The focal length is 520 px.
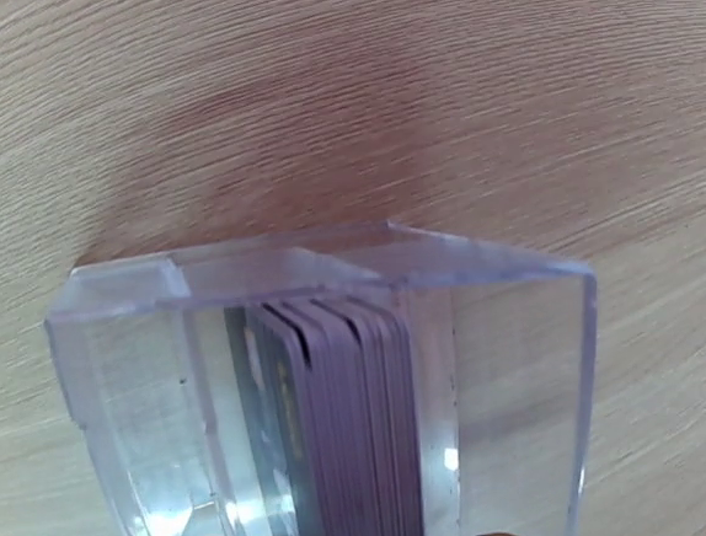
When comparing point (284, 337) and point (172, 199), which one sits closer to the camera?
point (284, 337)

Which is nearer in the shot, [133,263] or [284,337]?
[284,337]

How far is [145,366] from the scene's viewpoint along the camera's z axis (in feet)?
0.451

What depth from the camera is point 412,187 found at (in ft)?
0.442

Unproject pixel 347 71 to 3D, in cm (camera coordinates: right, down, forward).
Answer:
(-0.1, -5.1, 12.8)

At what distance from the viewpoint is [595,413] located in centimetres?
15.1

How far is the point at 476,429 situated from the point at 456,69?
10.4 cm

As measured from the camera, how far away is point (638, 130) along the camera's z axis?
136 millimetres

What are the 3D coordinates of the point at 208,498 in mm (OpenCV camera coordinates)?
(-45, 71, 146)

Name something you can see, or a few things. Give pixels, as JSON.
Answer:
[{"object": "clear case", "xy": [529, 386]}]

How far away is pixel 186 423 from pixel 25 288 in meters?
0.064

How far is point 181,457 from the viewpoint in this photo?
14.3 cm

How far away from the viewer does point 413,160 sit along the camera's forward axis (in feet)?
0.437

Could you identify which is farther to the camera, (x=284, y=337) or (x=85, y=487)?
(x=85, y=487)

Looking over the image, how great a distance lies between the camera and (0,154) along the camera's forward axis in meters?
0.123

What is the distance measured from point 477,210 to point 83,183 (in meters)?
0.108

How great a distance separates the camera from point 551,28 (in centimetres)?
12.9

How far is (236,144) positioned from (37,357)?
89mm
